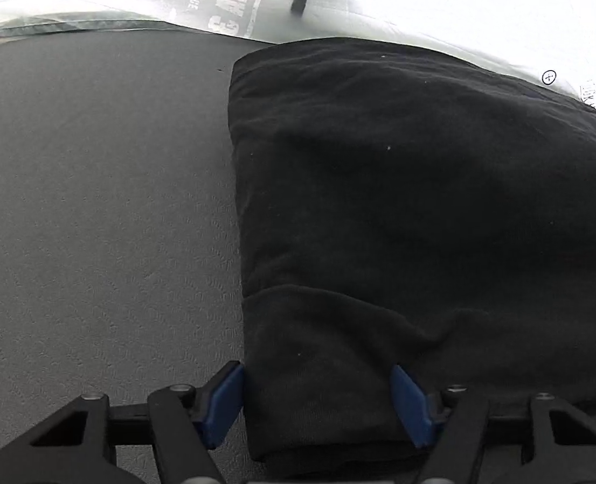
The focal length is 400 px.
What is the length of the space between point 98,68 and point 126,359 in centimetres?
30.1

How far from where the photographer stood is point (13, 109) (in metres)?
0.314

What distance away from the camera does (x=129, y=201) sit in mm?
287

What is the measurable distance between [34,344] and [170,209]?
0.457 feet

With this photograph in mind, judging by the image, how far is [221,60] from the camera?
1.222 ft

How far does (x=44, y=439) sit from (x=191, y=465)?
0.038 metres

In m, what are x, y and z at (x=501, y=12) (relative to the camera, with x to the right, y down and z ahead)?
(0.208, -0.248, 0.333)

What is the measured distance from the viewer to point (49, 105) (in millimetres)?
327

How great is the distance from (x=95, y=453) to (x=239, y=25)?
1.237ft

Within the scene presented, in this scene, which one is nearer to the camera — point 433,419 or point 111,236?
point 433,419

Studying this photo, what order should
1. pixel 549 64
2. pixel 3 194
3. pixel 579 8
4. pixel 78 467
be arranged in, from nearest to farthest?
pixel 78 467, pixel 3 194, pixel 579 8, pixel 549 64

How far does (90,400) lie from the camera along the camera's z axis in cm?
8.6

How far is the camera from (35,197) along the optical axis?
0.268 m

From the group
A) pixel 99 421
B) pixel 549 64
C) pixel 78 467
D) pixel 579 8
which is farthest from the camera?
pixel 549 64

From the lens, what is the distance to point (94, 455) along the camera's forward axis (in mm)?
61

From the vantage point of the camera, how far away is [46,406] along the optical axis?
0.179 m

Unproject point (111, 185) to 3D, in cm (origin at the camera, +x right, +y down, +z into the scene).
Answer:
(-14.6, -4.6, 29.1)

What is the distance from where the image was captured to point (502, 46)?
0.376m

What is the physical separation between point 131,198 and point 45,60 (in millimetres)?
206

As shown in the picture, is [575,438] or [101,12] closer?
[575,438]

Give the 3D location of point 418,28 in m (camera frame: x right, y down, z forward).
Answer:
(0.120, -0.223, 0.362)

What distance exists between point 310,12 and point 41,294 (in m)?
0.332

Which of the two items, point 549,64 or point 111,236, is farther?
point 549,64
